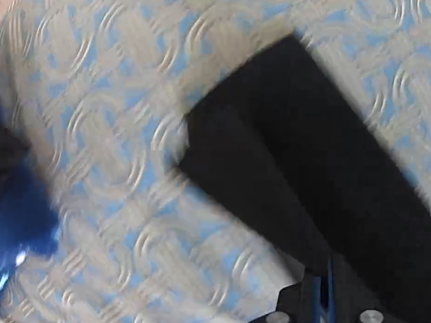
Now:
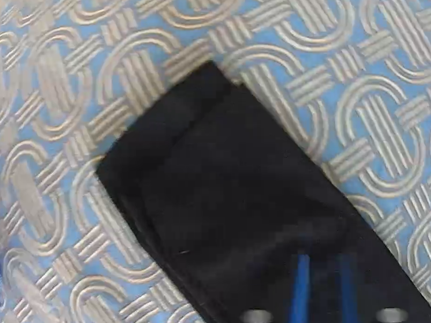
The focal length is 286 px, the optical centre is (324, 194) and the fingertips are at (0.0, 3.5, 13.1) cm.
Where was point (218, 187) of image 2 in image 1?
[287, 141]
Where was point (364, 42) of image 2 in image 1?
[413, 27]
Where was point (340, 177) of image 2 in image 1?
[393, 137]
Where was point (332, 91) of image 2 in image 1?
[389, 65]
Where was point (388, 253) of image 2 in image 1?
[424, 208]
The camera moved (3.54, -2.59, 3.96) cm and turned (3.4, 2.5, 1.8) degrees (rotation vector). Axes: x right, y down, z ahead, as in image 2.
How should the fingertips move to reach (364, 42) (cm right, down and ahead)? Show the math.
Match in image 1: (413, 27)
Lens distortion: too large to triangulate
Depth by eye ≈ 17.8 cm
Right of the camera ≈ 2.8 cm
Down from the camera ≈ -10.6 cm
From the fingertips = (right, down, depth) - fingertips = (2.8, -10.6, 17.8) - (0.0, 3.5, 13.1) = (2.8, -14.1, 4.7) cm
Would closing now pinch that exact spot? no
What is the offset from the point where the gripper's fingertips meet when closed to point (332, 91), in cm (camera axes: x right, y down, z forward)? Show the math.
Match in image 1: (389, 65)
Lens distortion: too large to triangulate
Depth by eye ≈ 17.8 cm
Right of the camera ≈ 0.5 cm
Down from the camera ≈ -6.7 cm
From the fingertips = (right, down, depth) - fingertips = (0.5, -6.7, 17.8) - (0.0, 3.5, 13.1) = (0.5, -10.2, 4.7) cm
Would closing now pinch that exact spot? no
